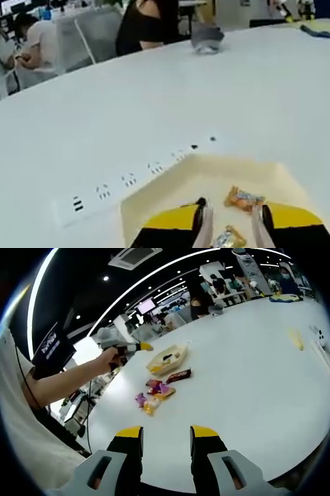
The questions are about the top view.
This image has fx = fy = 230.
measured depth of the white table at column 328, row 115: 35 cm
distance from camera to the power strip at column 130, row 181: 31 cm
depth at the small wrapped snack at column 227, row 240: 21 cm
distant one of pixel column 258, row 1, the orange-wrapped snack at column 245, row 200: pixel column 258, row 1
